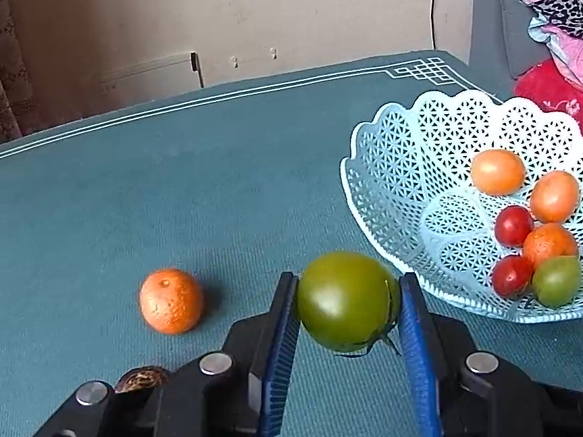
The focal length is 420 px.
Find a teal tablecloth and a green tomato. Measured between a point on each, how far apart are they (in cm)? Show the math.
Teal tablecloth: pixel (79, 226), depth: about 29.7 cm
Green tomato: pixel (348, 309), depth: about 10.3 cm
Gap across the image: about 22.4 cm
Depth gap = 29.7 - 10.3 = 19.4 cm
Straight-line distance = sqrt(gap across the image^2 + depth gap^2) = sqrt(22.4^2 + 19.4^2) = 29.6 cm
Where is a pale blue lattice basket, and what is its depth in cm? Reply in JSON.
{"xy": [404, 171], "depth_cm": 31.5}
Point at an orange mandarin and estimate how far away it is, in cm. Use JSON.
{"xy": [170, 301], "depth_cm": 21.5}
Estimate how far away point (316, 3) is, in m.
1.362
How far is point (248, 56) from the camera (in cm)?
138.6
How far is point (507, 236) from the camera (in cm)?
26.0
